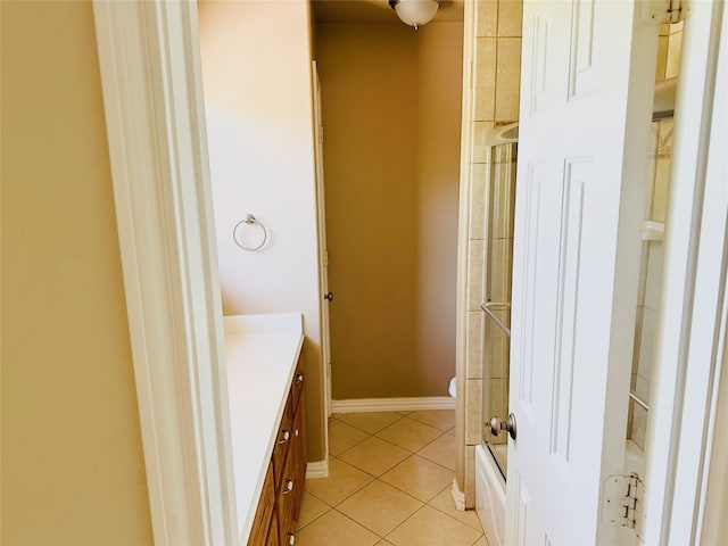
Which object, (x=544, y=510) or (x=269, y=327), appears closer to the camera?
(x=544, y=510)

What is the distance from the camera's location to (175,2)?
21.3 inches

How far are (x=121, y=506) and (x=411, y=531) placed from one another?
6.38ft

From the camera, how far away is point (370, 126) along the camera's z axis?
3055 mm

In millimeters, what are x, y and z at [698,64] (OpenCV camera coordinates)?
(417, -260, 583)

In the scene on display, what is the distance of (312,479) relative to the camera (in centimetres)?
264

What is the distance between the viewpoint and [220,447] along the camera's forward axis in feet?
2.18

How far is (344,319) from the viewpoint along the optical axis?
10.7 feet

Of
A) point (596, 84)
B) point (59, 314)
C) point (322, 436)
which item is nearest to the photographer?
point (59, 314)

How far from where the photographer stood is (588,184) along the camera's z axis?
800 millimetres

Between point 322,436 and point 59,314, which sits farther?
point 322,436

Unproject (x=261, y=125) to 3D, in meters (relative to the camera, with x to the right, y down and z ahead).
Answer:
(-0.51, -0.74, 2.34)

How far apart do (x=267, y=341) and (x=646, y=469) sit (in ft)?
6.19

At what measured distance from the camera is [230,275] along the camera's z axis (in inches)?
96.7

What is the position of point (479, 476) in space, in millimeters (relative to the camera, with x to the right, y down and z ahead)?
(554, 974, 2246)

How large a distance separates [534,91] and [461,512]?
6.79 ft

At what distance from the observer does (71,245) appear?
0.56 meters

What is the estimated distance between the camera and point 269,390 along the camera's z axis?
1.77 metres

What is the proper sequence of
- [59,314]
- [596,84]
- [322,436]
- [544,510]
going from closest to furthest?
[59,314]
[596,84]
[544,510]
[322,436]

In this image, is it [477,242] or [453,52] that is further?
[453,52]

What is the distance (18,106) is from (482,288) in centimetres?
192

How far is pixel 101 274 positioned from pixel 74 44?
261mm

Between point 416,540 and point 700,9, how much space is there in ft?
7.38
